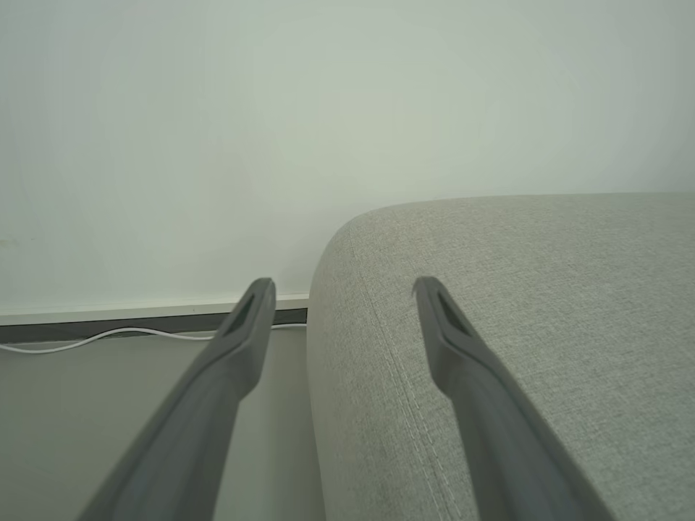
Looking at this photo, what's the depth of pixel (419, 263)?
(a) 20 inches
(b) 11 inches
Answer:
(b) 11 inches
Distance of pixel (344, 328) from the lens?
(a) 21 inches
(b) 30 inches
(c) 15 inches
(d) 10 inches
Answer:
(d) 10 inches
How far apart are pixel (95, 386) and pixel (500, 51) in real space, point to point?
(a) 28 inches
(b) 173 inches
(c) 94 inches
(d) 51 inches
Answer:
(a) 28 inches
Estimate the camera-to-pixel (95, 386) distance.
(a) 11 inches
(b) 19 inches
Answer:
(b) 19 inches
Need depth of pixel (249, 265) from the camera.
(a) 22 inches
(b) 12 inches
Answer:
(a) 22 inches
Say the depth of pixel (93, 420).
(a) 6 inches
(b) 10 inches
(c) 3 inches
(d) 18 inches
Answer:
(d) 18 inches
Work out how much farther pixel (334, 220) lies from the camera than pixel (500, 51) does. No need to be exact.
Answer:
4 inches
